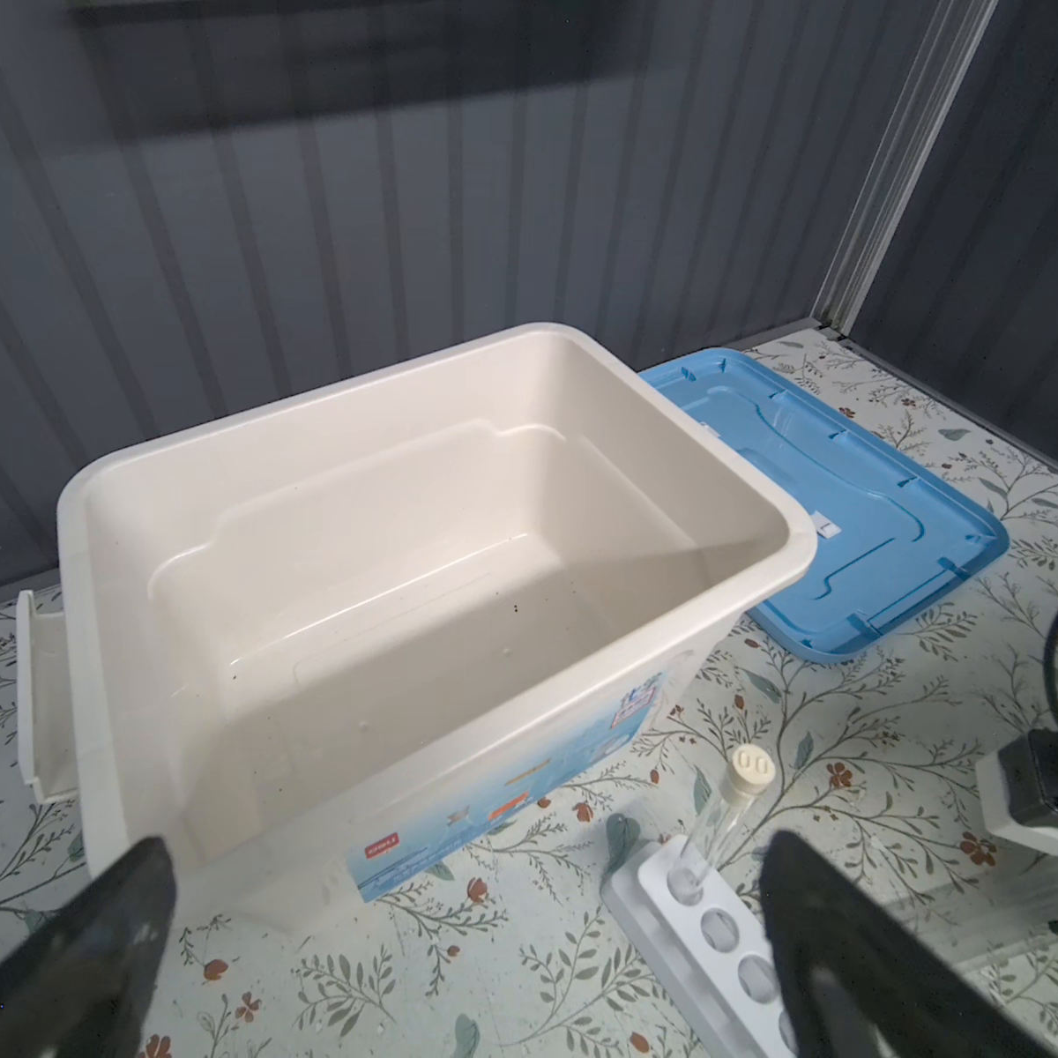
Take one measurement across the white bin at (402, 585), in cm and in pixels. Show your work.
Actual size ≈ 32.4 cm
Edges: (73, 763), (707, 433)
Size in pixels = √((707 - 73)² + (763 - 433)²) = 715 px
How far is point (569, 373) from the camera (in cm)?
40.9
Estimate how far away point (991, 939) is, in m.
0.319
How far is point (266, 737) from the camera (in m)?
0.397
